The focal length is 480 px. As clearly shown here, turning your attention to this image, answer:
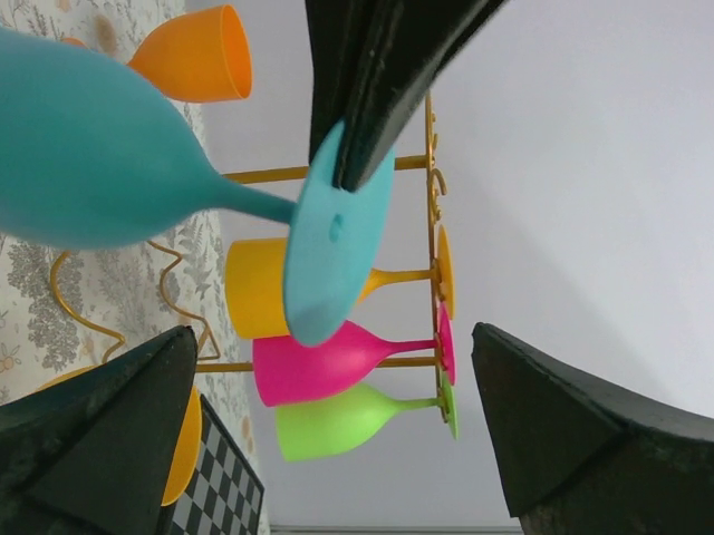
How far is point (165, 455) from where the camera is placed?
0.120 meters

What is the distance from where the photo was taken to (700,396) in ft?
2.717

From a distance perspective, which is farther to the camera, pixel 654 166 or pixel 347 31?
pixel 654 166

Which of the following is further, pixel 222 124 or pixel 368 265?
pixel 222 124

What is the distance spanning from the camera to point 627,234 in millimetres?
771

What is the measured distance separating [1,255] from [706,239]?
0.911 meters

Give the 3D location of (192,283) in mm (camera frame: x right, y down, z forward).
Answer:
(-238, 23, 684)

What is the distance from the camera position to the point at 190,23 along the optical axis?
420 mm

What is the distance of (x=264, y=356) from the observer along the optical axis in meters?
0.404

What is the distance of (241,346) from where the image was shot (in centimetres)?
85.4

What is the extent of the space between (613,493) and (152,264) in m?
0.581

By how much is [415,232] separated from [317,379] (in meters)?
0.428

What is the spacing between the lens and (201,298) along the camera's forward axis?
0.709m

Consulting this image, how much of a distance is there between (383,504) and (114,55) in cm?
85.6

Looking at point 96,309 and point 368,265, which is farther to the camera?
point 96,309

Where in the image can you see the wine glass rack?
[264,174]

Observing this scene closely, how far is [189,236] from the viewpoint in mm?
686

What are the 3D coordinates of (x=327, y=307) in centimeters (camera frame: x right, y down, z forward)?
(-0.9, 1.2, 14.9)
